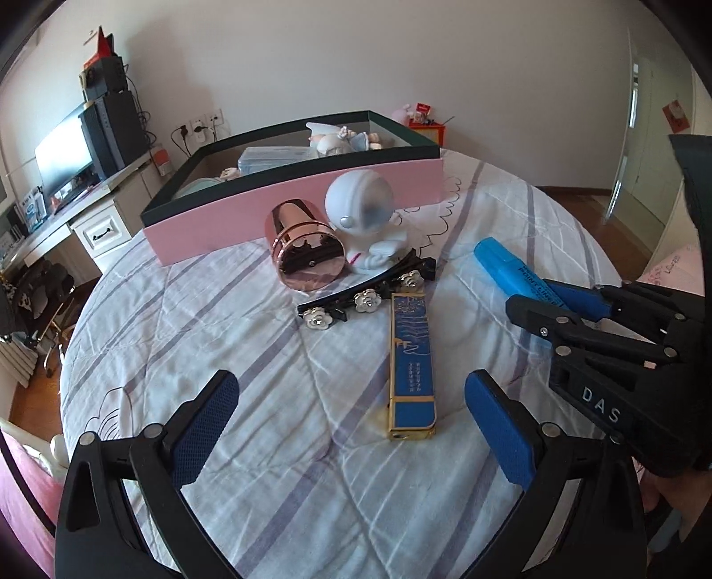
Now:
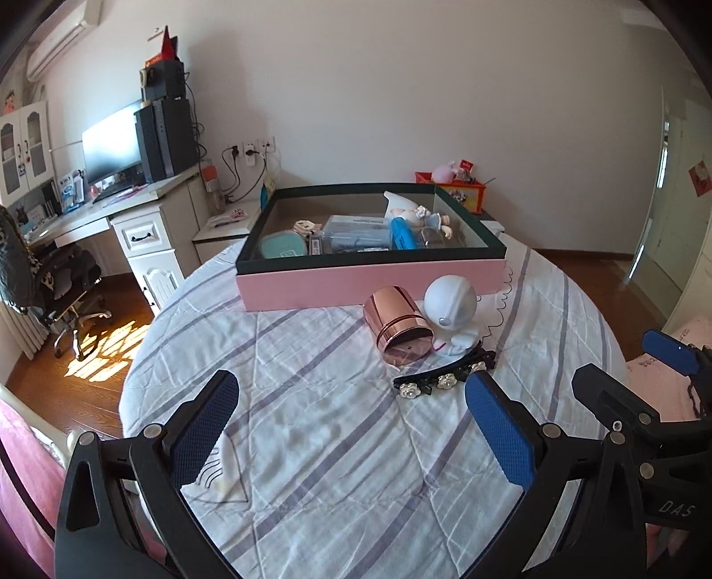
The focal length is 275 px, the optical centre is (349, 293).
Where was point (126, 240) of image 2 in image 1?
[88, 241]
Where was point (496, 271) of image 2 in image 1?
[432, 175]
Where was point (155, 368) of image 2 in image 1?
[81, 341]
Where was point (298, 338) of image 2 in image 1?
[203, 280]
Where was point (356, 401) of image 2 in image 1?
[251, 337]
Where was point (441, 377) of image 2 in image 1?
[357, 296]
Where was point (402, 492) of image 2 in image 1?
[301, 455]
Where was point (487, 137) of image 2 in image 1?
[442, 79]
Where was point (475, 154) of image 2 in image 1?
[431, 98]
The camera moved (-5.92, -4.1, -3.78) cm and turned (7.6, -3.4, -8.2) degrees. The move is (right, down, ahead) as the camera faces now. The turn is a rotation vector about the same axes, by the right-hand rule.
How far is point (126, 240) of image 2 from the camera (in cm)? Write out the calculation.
Same point in image 1: (88, 241)
Lens distortion: too large to triangulate
Depth by eye ≈ 87.6 cm
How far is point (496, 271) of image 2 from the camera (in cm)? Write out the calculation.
Same point in image 1: (432, 175)
Lens distortion: too large to triangulate
Depth by eye ≈ 27.0 cm
